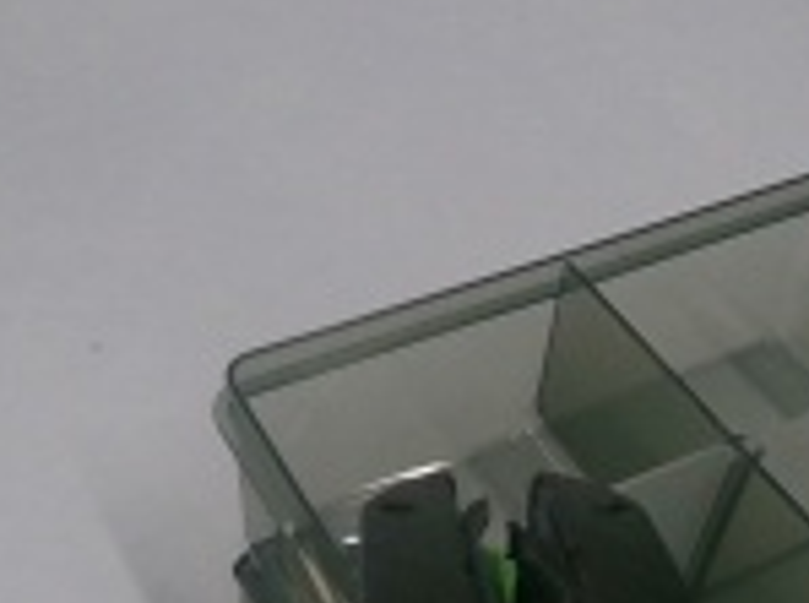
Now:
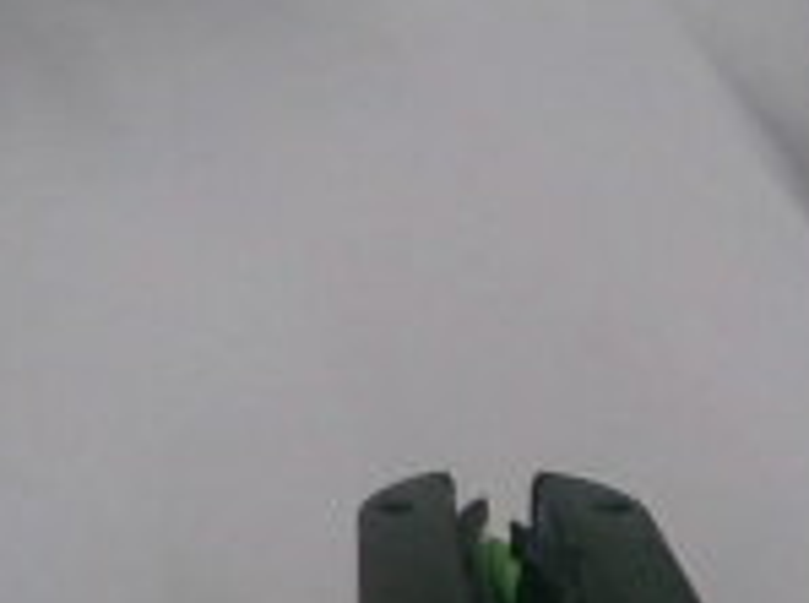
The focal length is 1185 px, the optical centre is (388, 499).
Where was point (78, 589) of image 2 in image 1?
out of view
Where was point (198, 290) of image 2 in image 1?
out of view
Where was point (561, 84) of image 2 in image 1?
out of view
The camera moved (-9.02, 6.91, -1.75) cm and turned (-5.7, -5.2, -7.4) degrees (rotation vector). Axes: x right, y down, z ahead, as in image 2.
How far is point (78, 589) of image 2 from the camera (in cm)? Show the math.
Match in image 1: out of view, so can't triangulate
Depth ≈ 16.0 cm
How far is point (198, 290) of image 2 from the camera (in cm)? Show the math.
Match in image 1: out of view, so can't triangulate
Depth ≈ 19.0 cm
